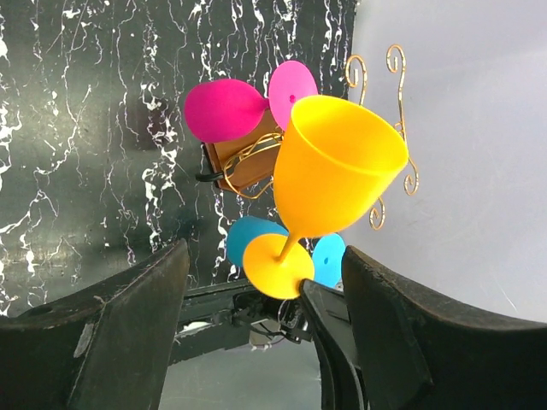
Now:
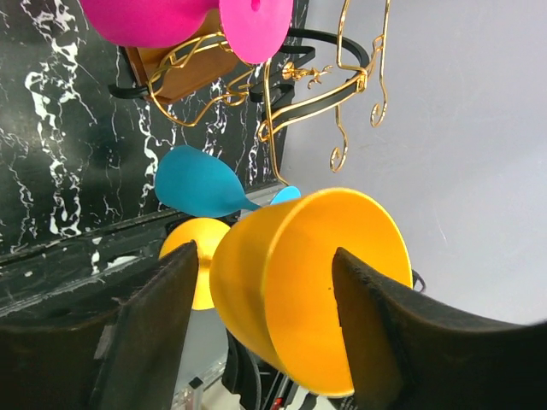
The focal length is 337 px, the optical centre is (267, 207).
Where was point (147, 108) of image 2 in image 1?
[221, 194]
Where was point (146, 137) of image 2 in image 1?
[220, 217]
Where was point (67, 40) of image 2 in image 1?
[171, 148]
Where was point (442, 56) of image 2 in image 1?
[467, 138]
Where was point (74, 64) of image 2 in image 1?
[174, 163]
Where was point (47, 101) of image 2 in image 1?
[154, 188]
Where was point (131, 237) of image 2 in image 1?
[204, 303]
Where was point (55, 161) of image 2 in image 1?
[154, 232]
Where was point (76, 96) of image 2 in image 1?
[172, 185]
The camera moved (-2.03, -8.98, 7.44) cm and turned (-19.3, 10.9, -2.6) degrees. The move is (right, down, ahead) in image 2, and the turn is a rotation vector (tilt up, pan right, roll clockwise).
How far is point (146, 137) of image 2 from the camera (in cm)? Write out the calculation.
Same point in image 1: (220, 217)
Lens distortion: small
With the camera's turn undone = (220, 217) rotated by (19.3, -10.9, 2.6) degrees = (149, 93)
Shift in y = 93 - 137 = -44 px
Pixels from centre = 93 - 207 = -114 px
Depth = (focal length × move down - pixels from centre × move ahead) / shift = (337 × (-8.98) - (-114) × 7.44) / (-44) = (-3026.26 - (-848.16)) / (-44) = -2178.1 / (-44) = 49.5 cm
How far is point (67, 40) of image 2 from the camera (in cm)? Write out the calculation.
Same point in image 1: (171, 148)
Lens distortion: small
With the camera's turn undone = (171, 148) rotated by (19.3, -10.9, 2.6) degrees = (83, 0)
Shift in y = 0 - 40 = -40 px
Pixels from centre = 0 - 207 = -207 px
Depth = (focal length × move down - pixels from centre × move ahead) / shift = (337 × (-8.98) - (-207) × 7.44) / (-40) = (-3026.26 - (-1540.08)) / (-40) = -1486.18 / (-40) = 37.2 cm
